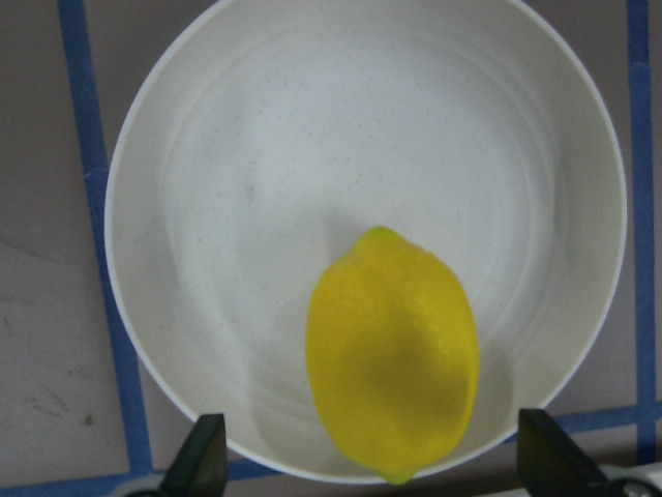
Question: If I wanted my jaws lined up with the lemon at column 393, row 351, how far would I slide sideways (centimeters)? Tell me briefly.
Answer: Probably 0.8 cm right.

Question: How far does the camera sit from the lemon at column 393, row 351 (centimeters)? Tell me briefly.
Answer: 15.5 cm, roughly.

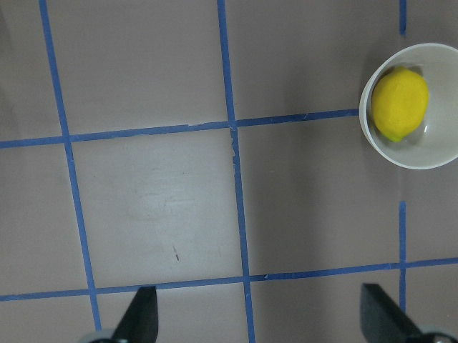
Question: If I wanted my jaws lined up with the bowl at column 401, row 161, how far would I slide sideways (centimeters)? Tell me briefly.
Answer: Probably 20.2 cm right.

Question: How far does the camera sit from the bowl at column 401, row 161 (centimeters)? Tell me briefly.
Answer: 42.2 cm, roughly.

